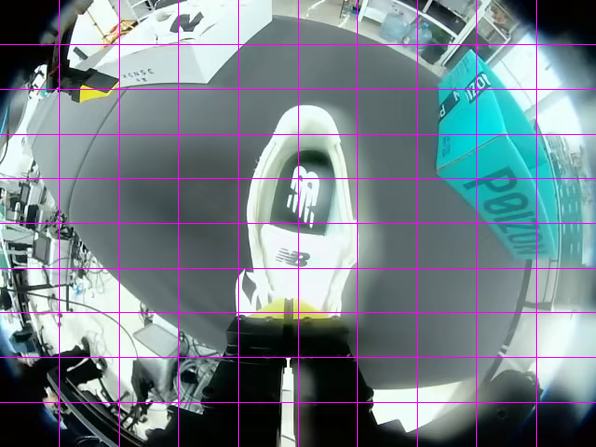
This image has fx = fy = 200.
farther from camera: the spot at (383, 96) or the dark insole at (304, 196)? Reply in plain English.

I'd go with the spot at (383, 96).

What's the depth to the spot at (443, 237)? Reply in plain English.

241 mm.

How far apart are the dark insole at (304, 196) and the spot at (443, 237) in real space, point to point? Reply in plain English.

Estimated: 237 mm.

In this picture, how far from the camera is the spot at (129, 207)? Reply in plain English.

Looks like 231 mm.

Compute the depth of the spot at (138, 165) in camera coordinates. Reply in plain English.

It's about 238 mm away.

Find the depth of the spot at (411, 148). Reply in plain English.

Roughly 255 mm.

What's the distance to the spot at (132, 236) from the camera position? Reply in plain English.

The spot at (132, 236) sits about 226 mm away.

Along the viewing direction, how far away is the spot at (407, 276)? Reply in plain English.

Looks like 233 mm.

